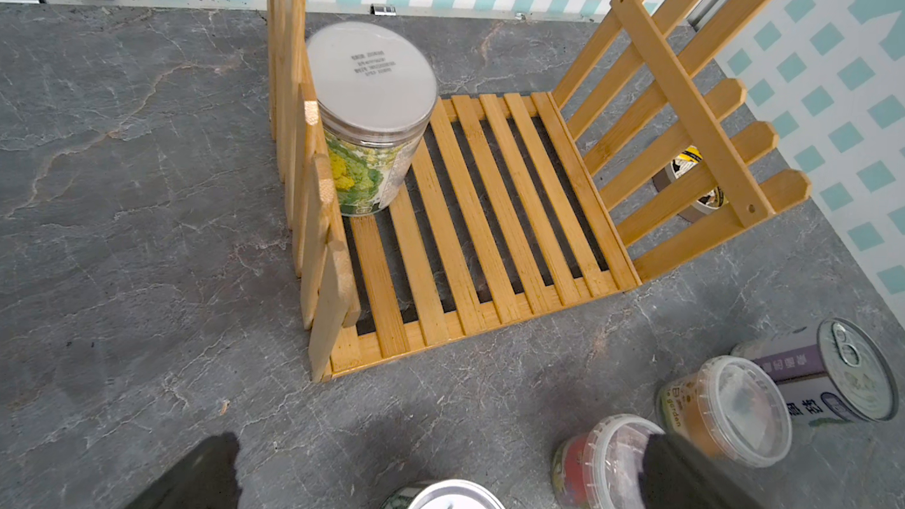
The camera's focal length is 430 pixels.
How would you describe where the white-lidded jar at pixel (376,85) is, relative to the fingers, on all three gripper axes?
(1) right 3.6cm, down 4.0cm, forward 20.4cm
(2) right 3.6cm, up 4.0cm, forward 20.4cm
(3) left 3.6cm, down 4.0cm, forward 20.4cm
(4) left 3.6cm, up 4.0cm, forward 20.4cm
(4)
How far off is the tin can at pixel (826,366) from the hand's fingertips?
(1) 20.8cm
(2) 38.0cm
(2)
